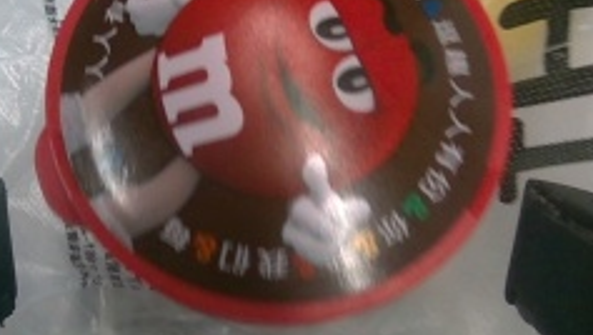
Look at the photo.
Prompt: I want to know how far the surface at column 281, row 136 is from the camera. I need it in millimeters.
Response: Roughly 71 millimeters.

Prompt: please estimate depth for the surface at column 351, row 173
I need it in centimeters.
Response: Approximately 7 centimeters.

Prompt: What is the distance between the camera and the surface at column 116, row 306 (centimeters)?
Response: Around 13 centimeters.

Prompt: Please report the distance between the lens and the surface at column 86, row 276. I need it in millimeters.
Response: The depth is 131 millimeters.

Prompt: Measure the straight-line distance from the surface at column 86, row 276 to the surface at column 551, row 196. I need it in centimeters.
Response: ~10 centimeters

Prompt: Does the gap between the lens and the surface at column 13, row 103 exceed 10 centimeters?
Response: Yes

